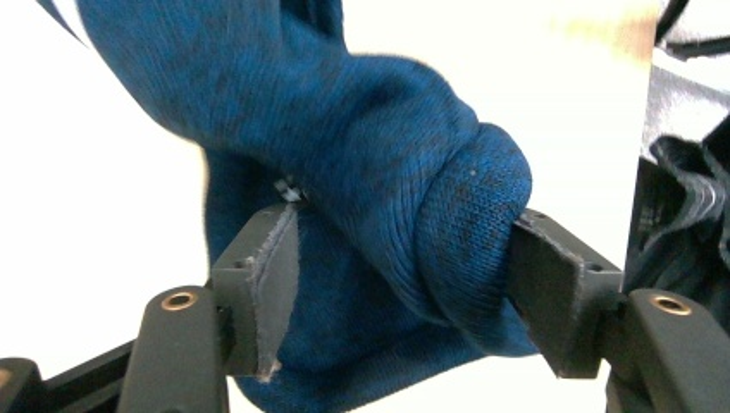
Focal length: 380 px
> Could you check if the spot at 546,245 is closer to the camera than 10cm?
Yes.
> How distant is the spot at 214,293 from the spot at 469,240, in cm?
5.9cm.
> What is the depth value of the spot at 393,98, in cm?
10.8cm.
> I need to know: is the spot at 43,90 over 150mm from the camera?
Yes.
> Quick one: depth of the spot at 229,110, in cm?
10.4cm.
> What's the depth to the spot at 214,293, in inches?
2.8in.
